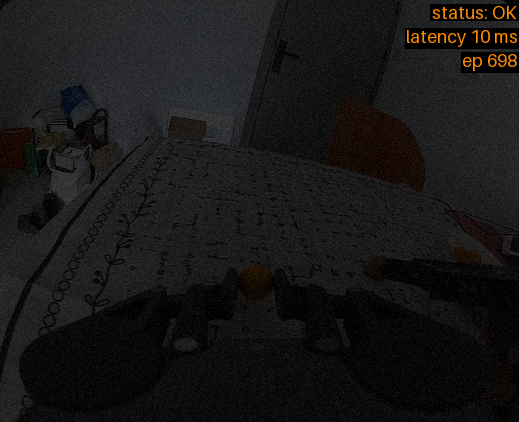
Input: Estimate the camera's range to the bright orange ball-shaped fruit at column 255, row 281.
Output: Looks like 13.2 cm.
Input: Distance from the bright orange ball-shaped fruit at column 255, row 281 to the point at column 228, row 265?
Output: Approximately 7.1 cm.
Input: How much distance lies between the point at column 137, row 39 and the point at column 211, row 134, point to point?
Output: My estimate is 90.0 cm.
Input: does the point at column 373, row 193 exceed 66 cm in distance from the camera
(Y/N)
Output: N
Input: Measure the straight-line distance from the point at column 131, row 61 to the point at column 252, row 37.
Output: Looks like 83.0 cm.
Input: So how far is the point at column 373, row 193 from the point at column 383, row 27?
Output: Roughly 169.8 cm.
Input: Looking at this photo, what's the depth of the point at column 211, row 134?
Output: 158.0 cm or so.
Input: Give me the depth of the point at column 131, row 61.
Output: It's about 121.2 cm away.
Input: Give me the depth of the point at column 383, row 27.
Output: 117.3 cm or so.
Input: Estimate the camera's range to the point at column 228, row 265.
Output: The camera is 19.8 cm from the point at column 228, row 265.
